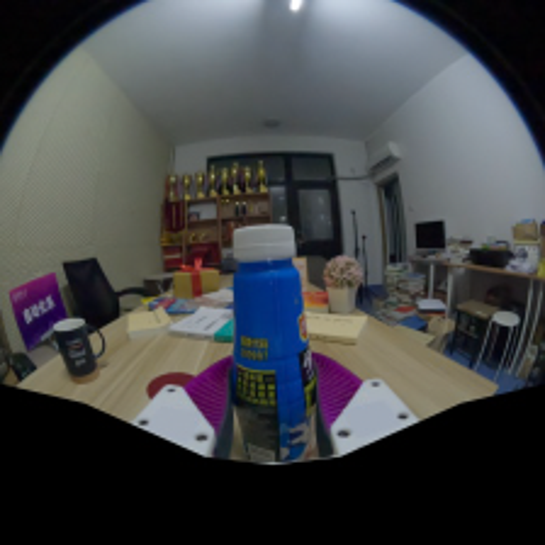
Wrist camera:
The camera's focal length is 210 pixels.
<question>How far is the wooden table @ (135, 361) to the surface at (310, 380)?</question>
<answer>Best guess: 0.39 m.</answer>
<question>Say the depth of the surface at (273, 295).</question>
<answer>Around 0.10 m.</answer>
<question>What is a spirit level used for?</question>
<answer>It is used to check whether a surface is perfectly horizontal or vertical.</answer>
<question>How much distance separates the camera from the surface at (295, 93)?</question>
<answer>2.05 m from the camera.</answer>
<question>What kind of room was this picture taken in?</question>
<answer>It looks like a cluttered office or workroom.</answer>
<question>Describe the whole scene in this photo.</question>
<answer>A blue bottle with a white cap stands in the foreground, in front of a light wooden table holding books, papers, a dark mug and a pot of pink flowers. Behind it, a shelf is topped with a row of gold trophies near a dark-framed door. On the right there is a desk with a monitor, a white stool and piles of clutter.</answer>
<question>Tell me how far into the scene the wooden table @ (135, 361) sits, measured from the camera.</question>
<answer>Approximately 0.33 m.</answer>
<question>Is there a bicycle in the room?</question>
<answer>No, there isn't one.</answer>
